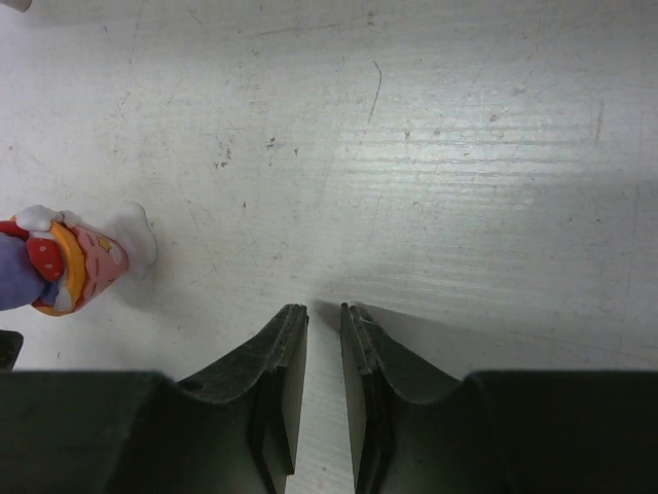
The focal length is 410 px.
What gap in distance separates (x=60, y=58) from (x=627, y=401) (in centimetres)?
28.1

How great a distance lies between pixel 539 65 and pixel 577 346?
0.083 metres

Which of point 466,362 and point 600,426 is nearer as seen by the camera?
point 600,426

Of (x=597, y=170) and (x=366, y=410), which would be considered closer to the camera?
(x=366, y=410)

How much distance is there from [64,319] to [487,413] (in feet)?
0.908

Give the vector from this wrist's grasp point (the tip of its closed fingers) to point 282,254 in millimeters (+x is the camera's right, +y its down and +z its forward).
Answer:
(-15, -15, 16)

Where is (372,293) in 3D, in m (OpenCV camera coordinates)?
(0.017, 0.018, 0.148)

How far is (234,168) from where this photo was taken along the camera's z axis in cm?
17.2

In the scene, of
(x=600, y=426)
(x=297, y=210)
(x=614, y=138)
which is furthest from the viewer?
(x=297, y=210)

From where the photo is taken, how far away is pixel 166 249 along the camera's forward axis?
0.197m

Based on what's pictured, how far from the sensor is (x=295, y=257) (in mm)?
162

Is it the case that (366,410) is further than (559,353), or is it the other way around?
(559,353)

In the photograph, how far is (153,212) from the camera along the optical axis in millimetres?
198

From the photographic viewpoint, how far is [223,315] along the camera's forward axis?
0.602 ft

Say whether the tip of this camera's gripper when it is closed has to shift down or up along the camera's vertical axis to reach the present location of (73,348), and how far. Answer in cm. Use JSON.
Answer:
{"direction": "down", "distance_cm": 4.4}

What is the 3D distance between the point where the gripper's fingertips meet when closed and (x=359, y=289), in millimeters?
15

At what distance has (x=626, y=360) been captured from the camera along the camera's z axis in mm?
114

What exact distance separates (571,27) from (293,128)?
3.71 inches

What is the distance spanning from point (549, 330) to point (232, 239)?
125 mm

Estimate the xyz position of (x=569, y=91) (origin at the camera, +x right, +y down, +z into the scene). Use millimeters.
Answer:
(69, -44, 114)

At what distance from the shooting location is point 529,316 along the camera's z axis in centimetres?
12.4

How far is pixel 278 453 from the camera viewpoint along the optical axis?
0.084 meters

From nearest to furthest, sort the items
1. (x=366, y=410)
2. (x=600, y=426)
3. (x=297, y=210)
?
(x=600, y=426), (x=366, y=410), (x=297, y=210)

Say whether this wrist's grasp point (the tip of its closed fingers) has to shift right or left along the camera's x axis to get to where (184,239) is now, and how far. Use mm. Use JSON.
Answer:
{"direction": "left", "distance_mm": 64}

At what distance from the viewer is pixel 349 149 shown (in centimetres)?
14.7

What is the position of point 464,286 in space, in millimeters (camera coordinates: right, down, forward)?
(45, 13, 133)

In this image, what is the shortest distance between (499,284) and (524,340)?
0.019 m
